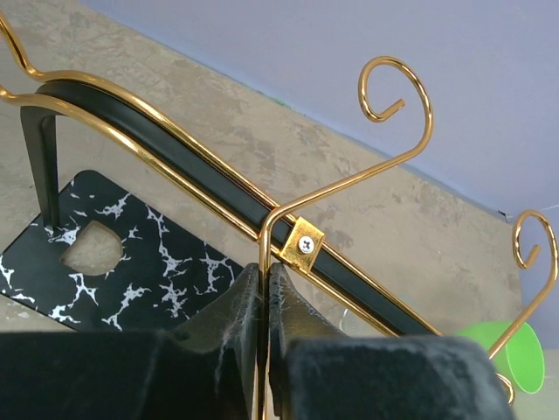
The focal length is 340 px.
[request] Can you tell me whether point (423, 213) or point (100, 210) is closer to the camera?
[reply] point (100, 210)
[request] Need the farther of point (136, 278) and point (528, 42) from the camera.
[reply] point (528, 42)
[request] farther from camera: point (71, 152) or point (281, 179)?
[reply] point (281, 179)
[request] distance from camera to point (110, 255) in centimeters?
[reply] roughly 34.4 cm
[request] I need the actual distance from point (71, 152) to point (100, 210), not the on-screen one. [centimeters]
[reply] roughly 7.8 cm
